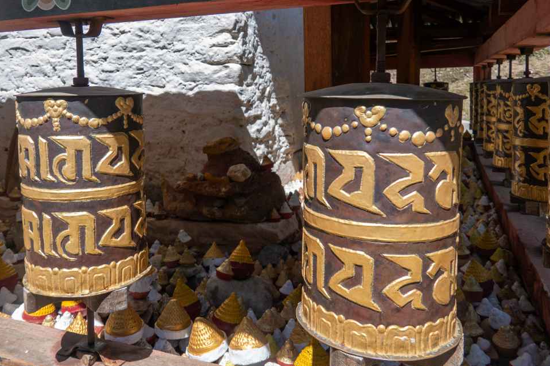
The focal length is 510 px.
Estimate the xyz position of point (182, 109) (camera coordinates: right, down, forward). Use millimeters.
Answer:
(-797, -636, 4420)

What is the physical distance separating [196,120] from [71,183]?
272cm

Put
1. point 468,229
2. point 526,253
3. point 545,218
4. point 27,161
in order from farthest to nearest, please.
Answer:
point 468,229, point 545,218, point 526,253, point 27,161

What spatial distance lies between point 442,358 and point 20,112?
1.60 m

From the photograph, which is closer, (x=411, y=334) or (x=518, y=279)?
(x=411, y=334)

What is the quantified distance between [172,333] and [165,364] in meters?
0.65

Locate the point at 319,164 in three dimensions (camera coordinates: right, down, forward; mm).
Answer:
(123, -51, 1432)

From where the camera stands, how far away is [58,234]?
69.7 inches

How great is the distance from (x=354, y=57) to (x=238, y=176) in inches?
62.3

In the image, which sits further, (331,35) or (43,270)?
(331,35)

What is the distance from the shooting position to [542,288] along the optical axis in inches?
104

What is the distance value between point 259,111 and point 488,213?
237 centimetres

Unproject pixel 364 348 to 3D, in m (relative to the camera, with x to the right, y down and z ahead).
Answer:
(0.25, 0.46, 1.41)

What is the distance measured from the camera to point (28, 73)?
477 cm

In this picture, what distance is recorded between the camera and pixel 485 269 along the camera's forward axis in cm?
326

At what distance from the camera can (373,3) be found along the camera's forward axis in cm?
157

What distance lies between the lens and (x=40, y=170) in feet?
5.74

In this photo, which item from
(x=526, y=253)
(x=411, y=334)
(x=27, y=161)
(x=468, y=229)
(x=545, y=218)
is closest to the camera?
(x=411, y=334)

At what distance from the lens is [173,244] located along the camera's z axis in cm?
405

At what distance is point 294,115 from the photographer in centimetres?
587

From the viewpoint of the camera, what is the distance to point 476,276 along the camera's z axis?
3.17 meters

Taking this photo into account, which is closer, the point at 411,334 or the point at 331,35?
the point at 411,334

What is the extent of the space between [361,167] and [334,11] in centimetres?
137
